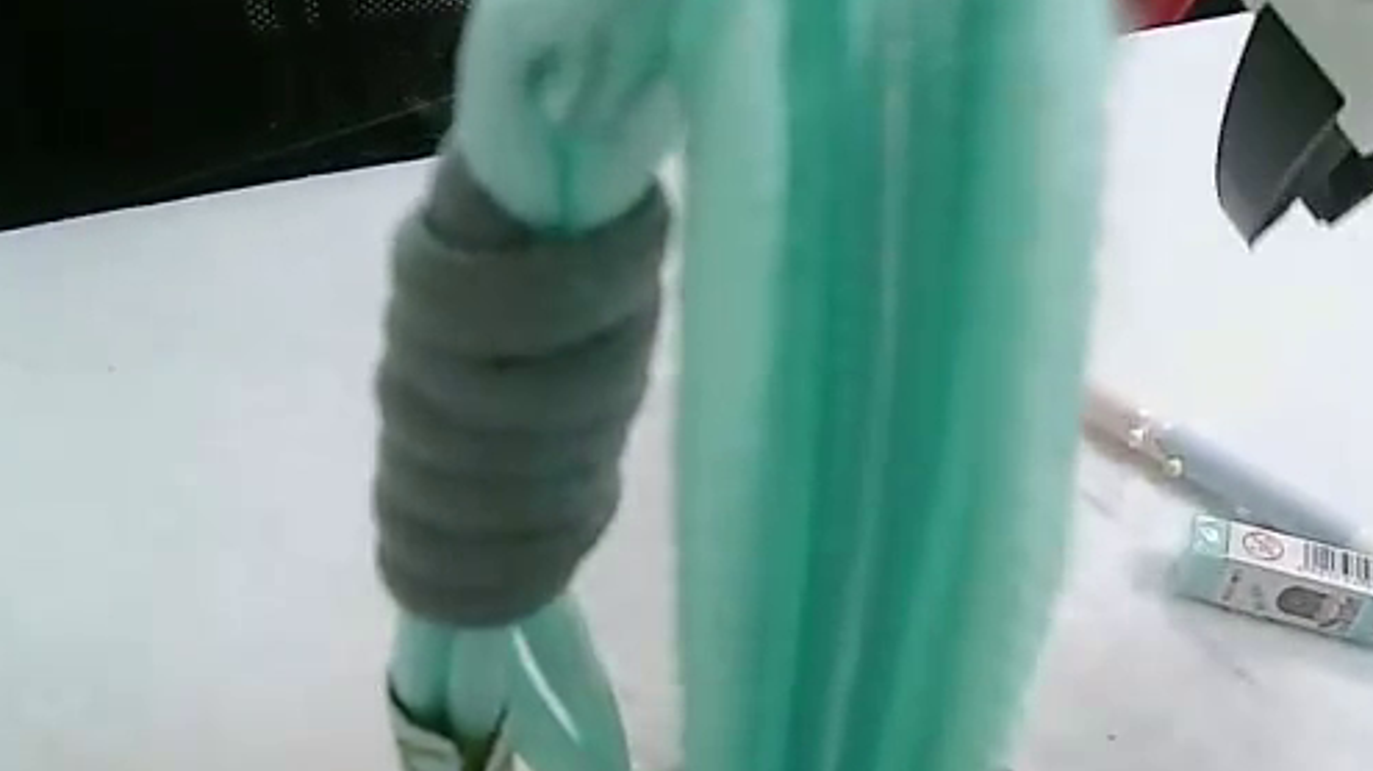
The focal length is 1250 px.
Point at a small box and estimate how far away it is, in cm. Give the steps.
Position in the image: (1257, 572)
Edges: (1296, 625), (1318, 544)
Apparent size = sqrt((1318 - 1296)**2 + (625 - 544)**2) = 84 px
Physical size ~ 2.1 cm
Distance = focal length * physical size / apparent size = 1250 * 2.1 / 84 = 31.2 cm
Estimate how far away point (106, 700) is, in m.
0.279
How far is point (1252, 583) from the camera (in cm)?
31.4
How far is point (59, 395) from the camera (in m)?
0.350
